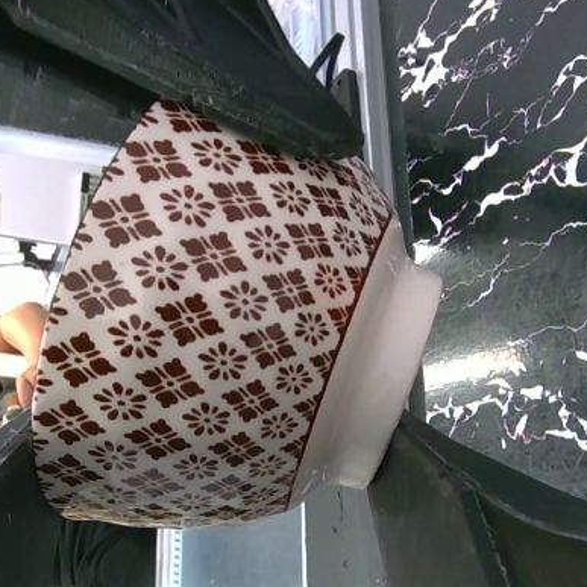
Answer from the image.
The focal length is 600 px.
is the bowl over 6.6 in wide
Answer yes or no.
No
Find the distance between the bowl and the camera.
About 4 in
